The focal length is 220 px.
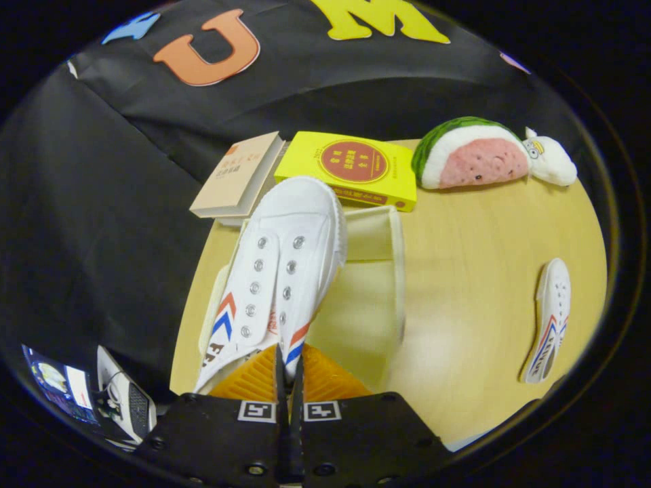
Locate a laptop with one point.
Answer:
(125, 400)

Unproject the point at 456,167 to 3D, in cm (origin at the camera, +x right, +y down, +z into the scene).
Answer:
(23.6, -15.4, 31.1)

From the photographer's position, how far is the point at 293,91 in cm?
43.2

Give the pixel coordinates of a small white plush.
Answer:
[553,163]

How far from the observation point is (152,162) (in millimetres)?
561

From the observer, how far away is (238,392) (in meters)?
0.071

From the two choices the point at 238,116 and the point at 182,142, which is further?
the point at 182,142

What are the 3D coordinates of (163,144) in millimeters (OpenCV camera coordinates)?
(-578, -436, 555)

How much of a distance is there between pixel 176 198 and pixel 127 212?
21.3 cm

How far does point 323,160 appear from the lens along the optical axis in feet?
1.287

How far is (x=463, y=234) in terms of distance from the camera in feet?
1.092

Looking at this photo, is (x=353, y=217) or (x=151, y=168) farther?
(x=151, y=168)

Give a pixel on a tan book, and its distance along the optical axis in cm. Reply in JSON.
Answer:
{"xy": [237, 174], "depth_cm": 41.9}

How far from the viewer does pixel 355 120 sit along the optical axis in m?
0.509

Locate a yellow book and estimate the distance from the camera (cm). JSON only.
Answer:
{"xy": [352, 168], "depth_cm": 38.4}

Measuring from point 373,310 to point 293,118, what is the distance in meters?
0.580

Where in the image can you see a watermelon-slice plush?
(474, 152)

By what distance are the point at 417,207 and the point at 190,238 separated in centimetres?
81.6

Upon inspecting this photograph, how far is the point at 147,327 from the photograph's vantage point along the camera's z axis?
1.977ft

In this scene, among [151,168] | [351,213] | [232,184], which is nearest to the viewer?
[351,213]

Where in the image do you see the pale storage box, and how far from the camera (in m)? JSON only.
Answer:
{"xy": [380, 271], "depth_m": 0.334}

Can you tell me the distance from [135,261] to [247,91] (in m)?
0.754

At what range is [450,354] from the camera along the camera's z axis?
9.47 inches
